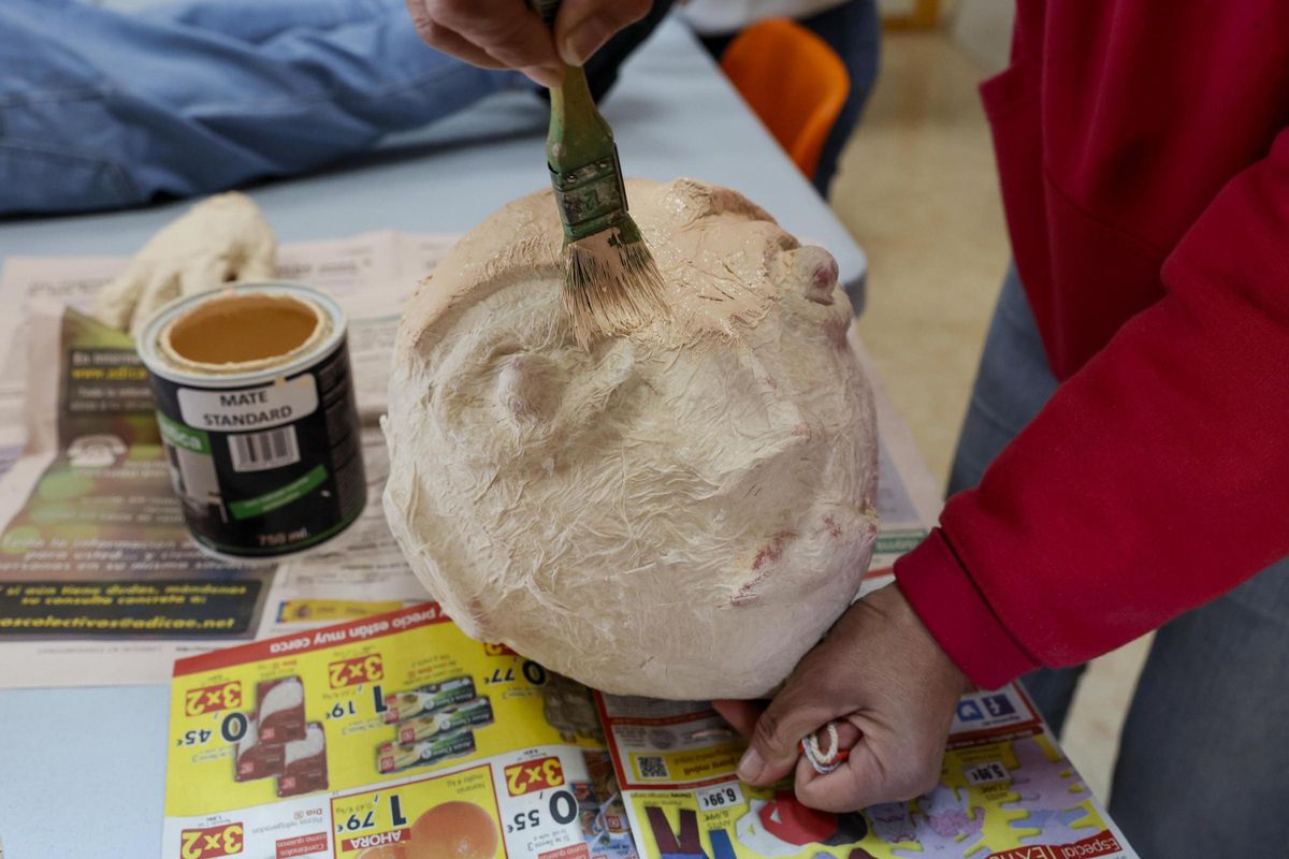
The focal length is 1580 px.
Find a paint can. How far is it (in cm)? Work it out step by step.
Location: (257, 417)
Opposite edges: (231, 288), (288, 553)
Apparent span = sqrt((288 - 231)**2 + (553 - 288)**2) = 271 px
Real span ~ 13.7 cm
Depth = focal length * real span / apparent span = 1580 * 13.7 / 271 = 79.9 cm
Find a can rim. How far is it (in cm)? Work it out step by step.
Location: (254, 376)
Opposite edges: (138, 350), (344, 320)
Apparent span = sqrt((344 - 138)**2 + (350 - 320)**2) = 208 px
Real span ~ 10.3 cm
Depth = focal length * real span / apparent span = 1580 * 10.3 / 208 = 78.2 cm
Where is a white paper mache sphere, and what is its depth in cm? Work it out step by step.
Location: (636, 453)
Opposite edges: (407, 307), (856, 588)
Apparent span = sqrt((856 - 407)**2 + (588 - 307)**2) = 530 px
Real span ~ 22.8 cm
Depth = focal length * real span / apparent span = 1580 * 22.8 / 530 = 68.0 cm
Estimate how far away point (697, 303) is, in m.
0.68
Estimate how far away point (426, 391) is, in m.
0.69
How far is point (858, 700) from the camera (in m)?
0.69
